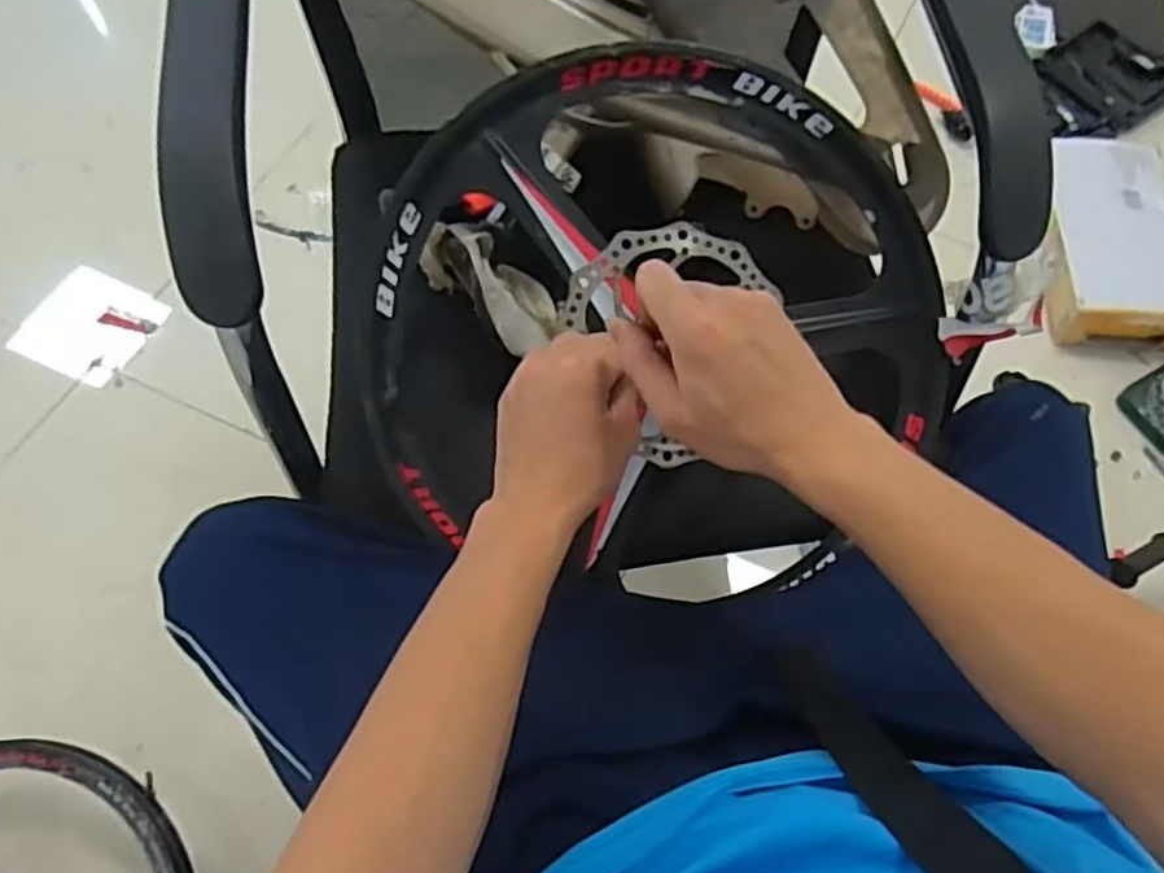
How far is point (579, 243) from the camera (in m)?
0.532
